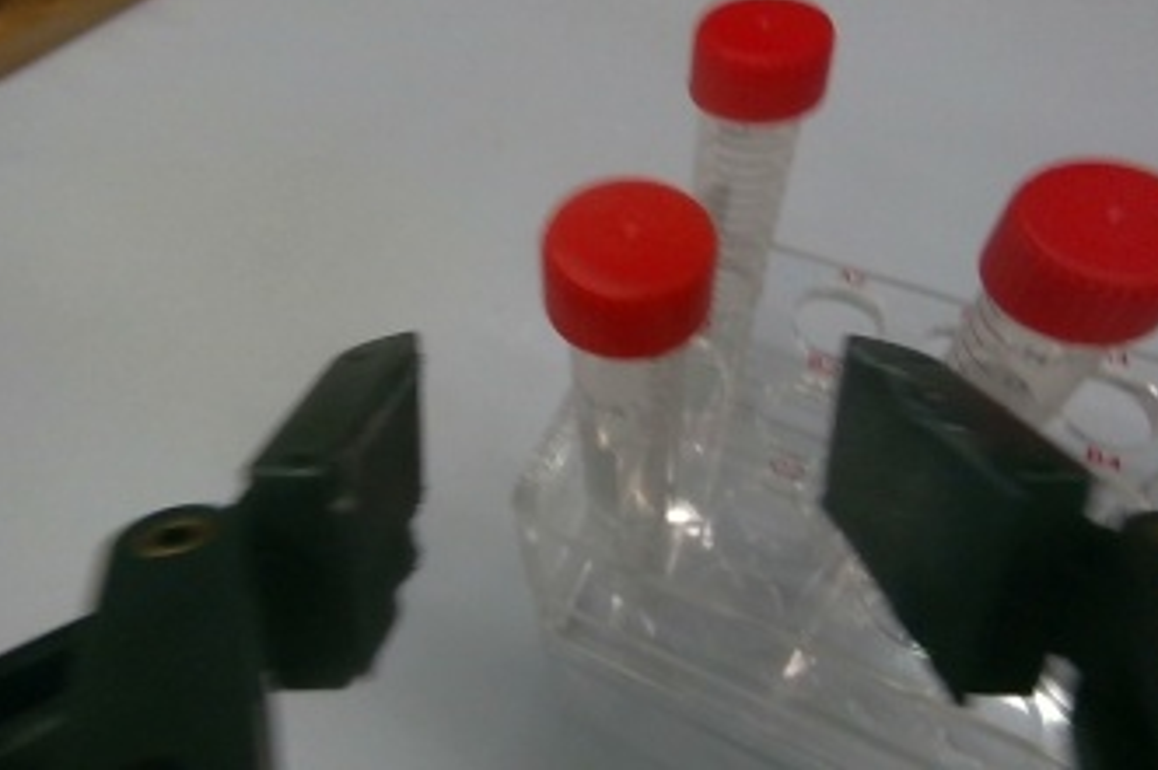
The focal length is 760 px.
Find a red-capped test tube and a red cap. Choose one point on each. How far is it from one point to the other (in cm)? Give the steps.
Red-capped test tube: at (652, 285), depth ≈ 9.2 cm
Red cap: at (1100, 246), depth ≈ 8.3 cm
Gap in the image plane ≈ 4.8 cm
Depth gap = 9.2 - 8.3 = 0.9 cm
Total distance = √(gap in the image plane² + depth gap²) = √(4.8² + 0.9²) = 4.9 cm
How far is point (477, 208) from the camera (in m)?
0.28
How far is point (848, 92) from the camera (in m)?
0.30
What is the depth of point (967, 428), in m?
0.07
